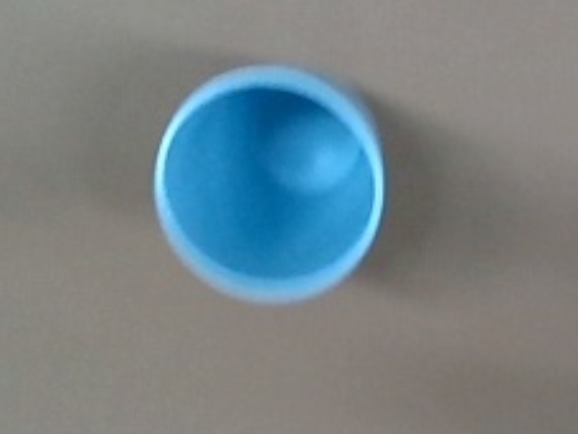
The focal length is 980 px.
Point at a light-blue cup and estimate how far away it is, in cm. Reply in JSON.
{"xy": [269, 173], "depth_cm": 43.6}
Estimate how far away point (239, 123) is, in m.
0.41
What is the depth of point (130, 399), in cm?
47.3
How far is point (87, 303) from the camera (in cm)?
46.1
